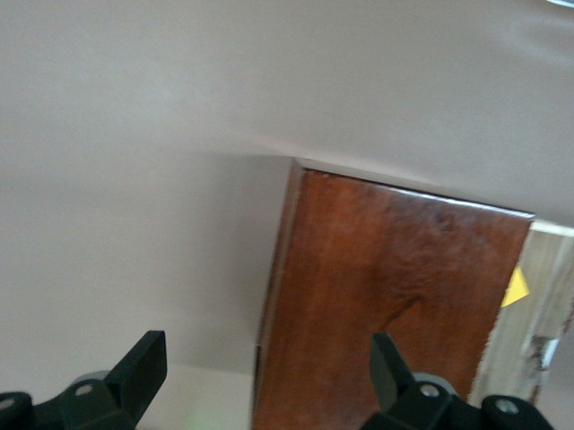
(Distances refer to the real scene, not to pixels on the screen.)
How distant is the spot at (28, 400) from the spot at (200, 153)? 48.7 cm.
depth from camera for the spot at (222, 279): 60.3 cm.
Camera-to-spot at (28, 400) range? 9.8 cm.
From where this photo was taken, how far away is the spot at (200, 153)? 55.4 cm.
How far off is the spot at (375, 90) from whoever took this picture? 54.3 cm.
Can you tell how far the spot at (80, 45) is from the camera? 51.3 cm.
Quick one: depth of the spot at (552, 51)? 54.1 cm.
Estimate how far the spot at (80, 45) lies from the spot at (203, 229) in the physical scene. 33.1 cm.
